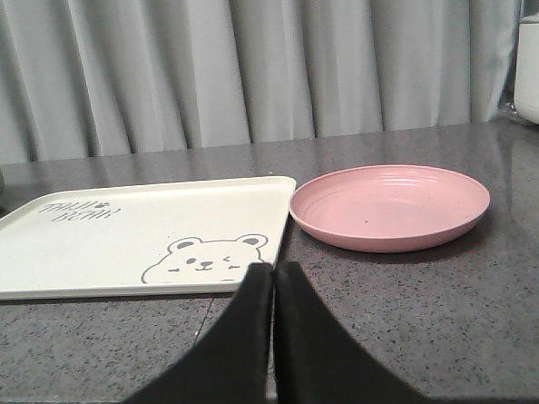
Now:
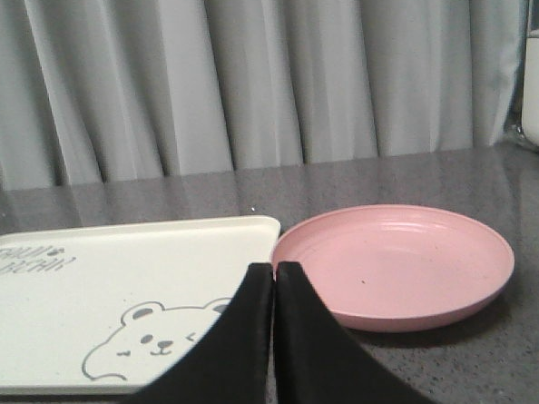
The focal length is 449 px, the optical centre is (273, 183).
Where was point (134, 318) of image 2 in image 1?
[178, 248]
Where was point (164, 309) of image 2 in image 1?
[202, 241]
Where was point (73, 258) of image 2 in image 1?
[119, 209]
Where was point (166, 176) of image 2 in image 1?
[189, 148]
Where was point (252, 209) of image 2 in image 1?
[270, 172]
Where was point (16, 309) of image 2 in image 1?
[78, 244]
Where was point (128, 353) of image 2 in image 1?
[177, 270]
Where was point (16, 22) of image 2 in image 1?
[55, 6]
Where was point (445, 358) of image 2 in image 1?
[428, 269]
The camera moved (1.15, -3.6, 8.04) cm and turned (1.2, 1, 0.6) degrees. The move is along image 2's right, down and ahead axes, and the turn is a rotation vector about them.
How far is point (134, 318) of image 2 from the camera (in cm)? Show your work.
Same point in image 1: (178, 248)
Lens distortion: small
With the camera's turn undone = (178, 248) rotated by (-1.2, -1, -0.6) degrees = (170, 259)
Disparity in y = 259 - 318 = -59 px
Pixels from centre = 259 - 183 = 76 px
Depth = (focal length * move down - pixels from centre * move ahead) / disparity = (449 * (-3.6) - 76 * 8.04) / (-59) = (-1616.4 - 611.04) / (-59) = -2227.44 / (-59) = 37.8 cm
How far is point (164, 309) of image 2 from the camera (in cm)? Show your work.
Same point in image 1: (202, 241)
Lens distortion: small
With the camera's turn undone = (202, 241) rotated by (-1.2, -1, -0.6) degrees = (194, 252)
Disparity in y = 252 - 309 = -57 px
Pixels from centre = 252 - 183 = 69 px
Depth = (focal length * move down - pixels from centre * move ahead) / disparity = (449 * (-3.6) - 69 * 8.04) / (-57) = (-1616.4 - 554.76) / (-57) = -2171.16 / (-57) = 38.1 cm
